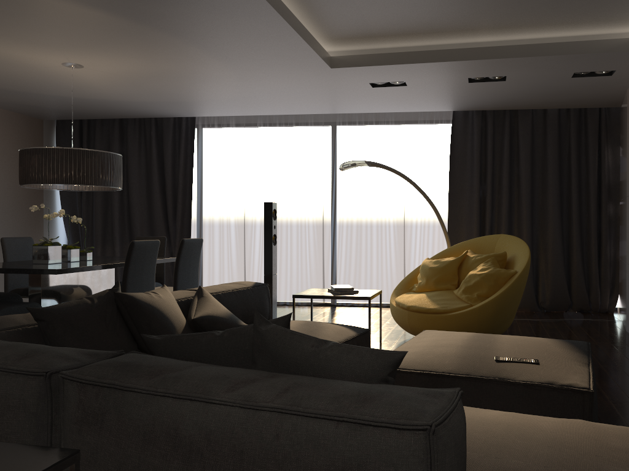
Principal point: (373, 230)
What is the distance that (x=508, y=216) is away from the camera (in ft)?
22.0

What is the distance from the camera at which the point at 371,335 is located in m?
5.32

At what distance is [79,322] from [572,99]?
5.41 meters

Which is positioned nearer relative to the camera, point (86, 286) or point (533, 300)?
point (86, 286)

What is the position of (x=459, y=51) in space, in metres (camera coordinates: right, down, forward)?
(0.73, -1.54, 4.64)

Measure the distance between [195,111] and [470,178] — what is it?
11.5 ft

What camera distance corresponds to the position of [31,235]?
7038 mm

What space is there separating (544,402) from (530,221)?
4.54 meters

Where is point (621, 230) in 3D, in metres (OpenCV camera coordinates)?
(2.89, 0.01, 6.32)

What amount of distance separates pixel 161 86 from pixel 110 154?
3.75 feet

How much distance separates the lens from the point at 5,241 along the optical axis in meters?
5.17

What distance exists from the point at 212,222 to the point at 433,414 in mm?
6721

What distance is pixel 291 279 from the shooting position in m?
7.32

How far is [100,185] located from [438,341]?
3.28 metres

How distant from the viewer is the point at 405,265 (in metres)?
7.19

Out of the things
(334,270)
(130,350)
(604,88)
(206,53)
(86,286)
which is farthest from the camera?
(334,270)

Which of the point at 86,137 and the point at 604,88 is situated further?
the point at 86,137

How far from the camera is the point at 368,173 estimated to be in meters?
7.25

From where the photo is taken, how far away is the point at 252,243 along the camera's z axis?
24.3 ft

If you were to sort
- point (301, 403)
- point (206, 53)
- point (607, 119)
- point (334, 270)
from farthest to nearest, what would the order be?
point (334, 270) → point (607, 119) → point (206, 53) → point (301, 403)

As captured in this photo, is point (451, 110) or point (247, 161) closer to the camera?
point (451, 110)

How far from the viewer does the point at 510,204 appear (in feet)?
22.1

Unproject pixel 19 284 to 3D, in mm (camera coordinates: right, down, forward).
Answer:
(-3451, 527, 5258)
